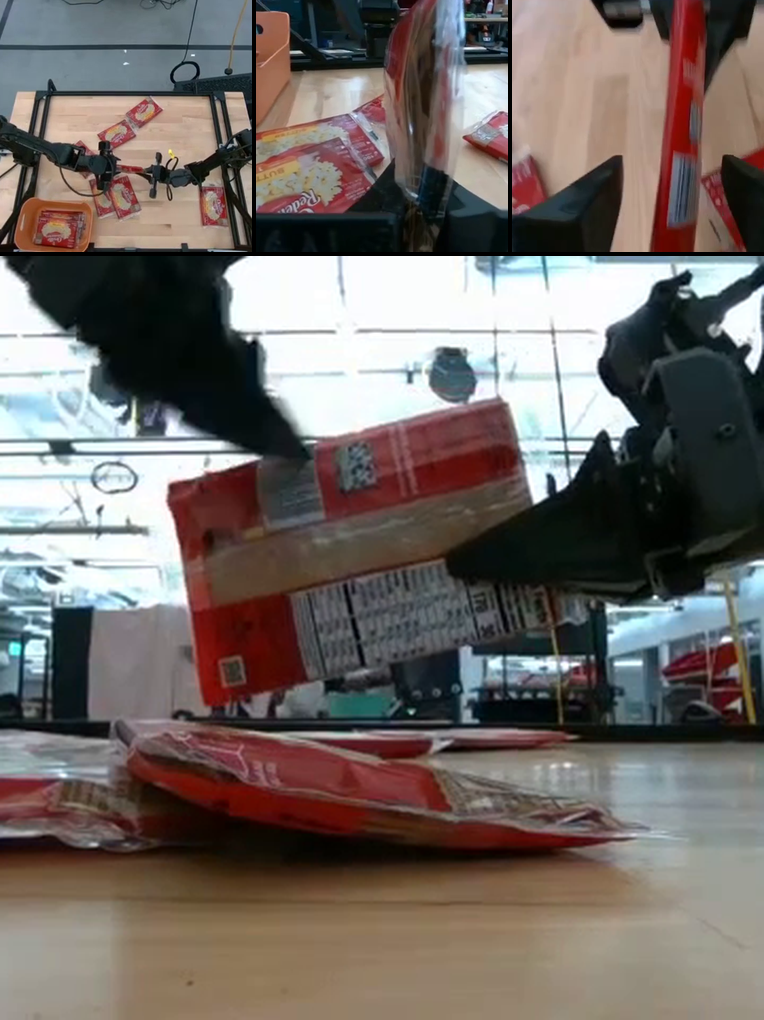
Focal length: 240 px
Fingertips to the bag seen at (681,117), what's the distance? 2.7 centimeters
